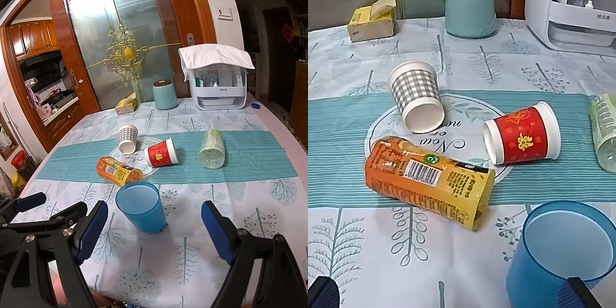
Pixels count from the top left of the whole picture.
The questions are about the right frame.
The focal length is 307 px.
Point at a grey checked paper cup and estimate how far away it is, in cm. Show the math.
Position in the image: (415, 96)
Edge pixels: (395, 102), (439, 92)
Size in the image = √((439 - 395)² + (102 - 92)²) = 45 px
True size ≈ 5.8 cm
Distance from the camera = focal length · true size / size in the image = 307 · 5.8 / 45 = 39.6 cm
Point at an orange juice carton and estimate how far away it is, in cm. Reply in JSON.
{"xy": [429, 182], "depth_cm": 28.3}
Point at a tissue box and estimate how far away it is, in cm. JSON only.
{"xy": [372, 21], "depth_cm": 57.9}
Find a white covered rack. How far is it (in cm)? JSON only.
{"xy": [588, 1], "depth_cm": 47.2}
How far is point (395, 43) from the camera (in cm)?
59.2
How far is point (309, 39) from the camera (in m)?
0.655
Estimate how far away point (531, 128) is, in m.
0.324
